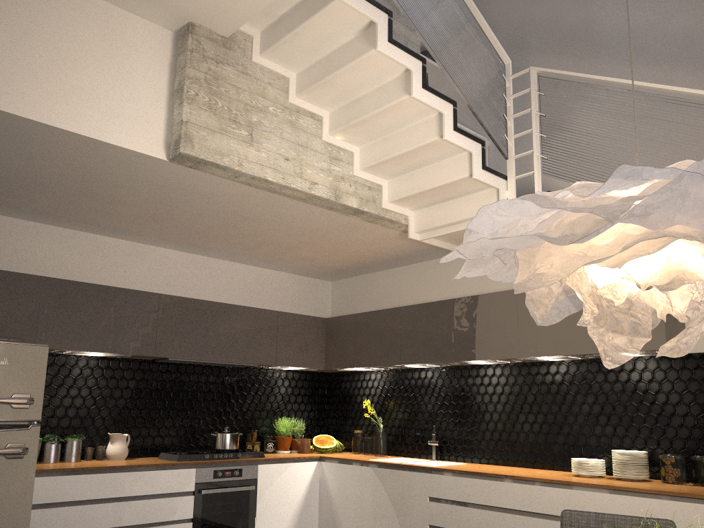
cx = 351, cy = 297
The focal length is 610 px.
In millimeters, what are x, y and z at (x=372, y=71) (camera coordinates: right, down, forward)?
(128, -1377, 3716)

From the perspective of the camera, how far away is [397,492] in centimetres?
491

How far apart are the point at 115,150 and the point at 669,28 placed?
154 inches

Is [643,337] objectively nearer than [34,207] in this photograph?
Yes

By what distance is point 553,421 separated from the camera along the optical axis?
4.64m

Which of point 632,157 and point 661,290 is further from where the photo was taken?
point 632,157

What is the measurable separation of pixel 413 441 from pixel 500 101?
3.09 metres

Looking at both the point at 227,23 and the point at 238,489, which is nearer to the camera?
the point at 227,23

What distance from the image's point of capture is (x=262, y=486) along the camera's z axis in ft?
17.1

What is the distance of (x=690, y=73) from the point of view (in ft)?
14.0

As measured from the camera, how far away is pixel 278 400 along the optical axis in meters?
6.14

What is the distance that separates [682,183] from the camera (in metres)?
1.32

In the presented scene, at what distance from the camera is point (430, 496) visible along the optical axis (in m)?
4.66

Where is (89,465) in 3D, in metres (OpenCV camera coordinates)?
(-1.91, 1.22, 4.42)

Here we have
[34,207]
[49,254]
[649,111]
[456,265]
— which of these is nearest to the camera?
[649,111]

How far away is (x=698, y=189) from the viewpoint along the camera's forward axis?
1.35m

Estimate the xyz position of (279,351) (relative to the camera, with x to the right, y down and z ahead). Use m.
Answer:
(-0.69, 0.52, 5.81)

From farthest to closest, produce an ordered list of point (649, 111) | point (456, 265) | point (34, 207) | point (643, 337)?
point (456, 265), point (34, 207), point (649, 111), point (643, 337)

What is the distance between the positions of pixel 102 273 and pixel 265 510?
2.43m

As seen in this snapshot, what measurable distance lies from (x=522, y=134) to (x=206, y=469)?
347 centimetres

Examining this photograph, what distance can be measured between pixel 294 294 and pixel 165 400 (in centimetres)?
179

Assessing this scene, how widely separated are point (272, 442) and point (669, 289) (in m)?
4.83

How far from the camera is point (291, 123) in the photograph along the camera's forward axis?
13.2 feet
